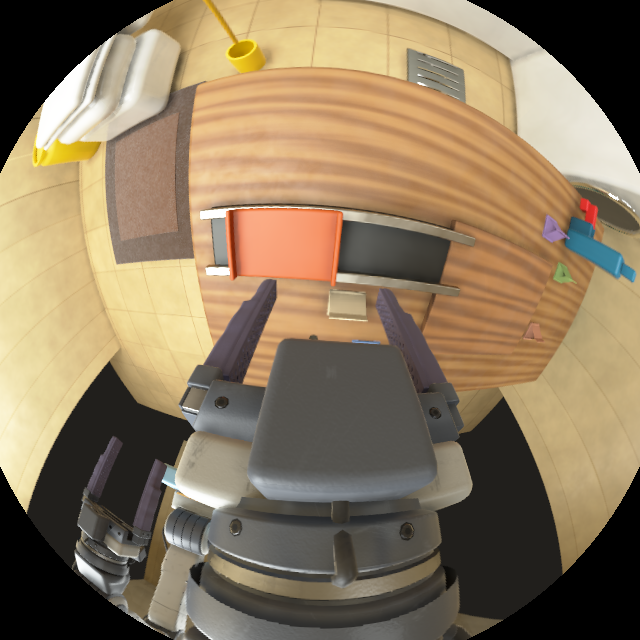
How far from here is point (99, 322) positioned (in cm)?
117.3

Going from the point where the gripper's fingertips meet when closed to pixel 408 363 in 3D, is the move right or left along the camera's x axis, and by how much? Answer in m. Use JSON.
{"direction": "right", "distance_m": 0.038}

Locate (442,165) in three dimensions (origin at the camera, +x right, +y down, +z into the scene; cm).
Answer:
(18.0, -22.8, 21.7)

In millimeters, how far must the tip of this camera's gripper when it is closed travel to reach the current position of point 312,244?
127

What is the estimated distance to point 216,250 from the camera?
11.50 inches

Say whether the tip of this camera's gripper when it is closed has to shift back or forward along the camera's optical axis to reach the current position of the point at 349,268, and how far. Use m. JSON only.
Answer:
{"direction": "forward", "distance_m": 0.139}

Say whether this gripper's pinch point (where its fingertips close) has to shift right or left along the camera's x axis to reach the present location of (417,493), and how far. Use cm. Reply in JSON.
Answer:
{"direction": "right", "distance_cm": 1.8}

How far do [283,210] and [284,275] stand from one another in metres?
0.091

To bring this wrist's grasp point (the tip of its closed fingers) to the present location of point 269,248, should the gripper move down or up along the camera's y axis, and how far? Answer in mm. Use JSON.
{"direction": "up", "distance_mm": 75}

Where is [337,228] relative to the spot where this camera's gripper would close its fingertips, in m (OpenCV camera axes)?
(0.015, -0.089, 0.072)

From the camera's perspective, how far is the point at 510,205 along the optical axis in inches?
8.94

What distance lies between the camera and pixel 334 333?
1.268 feet

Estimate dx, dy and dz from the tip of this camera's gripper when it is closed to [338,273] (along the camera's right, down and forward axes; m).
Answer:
(0.020, -0.045, 0.129)

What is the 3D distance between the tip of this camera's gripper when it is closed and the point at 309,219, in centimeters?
13.5

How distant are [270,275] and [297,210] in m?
0.099

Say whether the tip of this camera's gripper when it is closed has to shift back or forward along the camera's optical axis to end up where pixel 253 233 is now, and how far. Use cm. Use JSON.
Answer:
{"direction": "forward", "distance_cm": 9.1}

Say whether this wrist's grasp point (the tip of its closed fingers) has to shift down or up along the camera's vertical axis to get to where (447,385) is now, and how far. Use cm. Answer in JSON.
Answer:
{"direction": "down", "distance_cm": 5.0}

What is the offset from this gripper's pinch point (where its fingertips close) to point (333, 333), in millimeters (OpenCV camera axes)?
(19, 46, 219)

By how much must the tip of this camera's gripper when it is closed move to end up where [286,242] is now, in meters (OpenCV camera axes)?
(-0.050, -0.081, 0.098)

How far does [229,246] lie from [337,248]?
14.2cm
